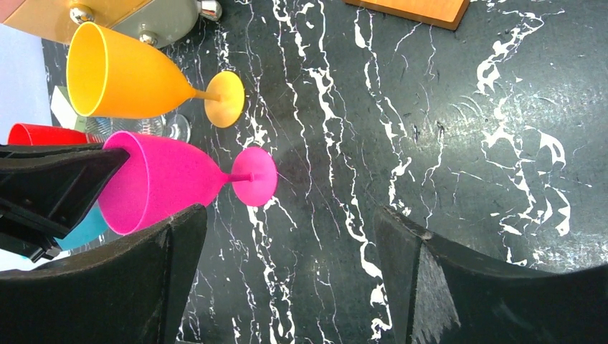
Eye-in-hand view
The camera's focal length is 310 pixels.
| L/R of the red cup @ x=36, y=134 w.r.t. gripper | Left |
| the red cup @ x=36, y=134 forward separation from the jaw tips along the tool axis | 19 cm |
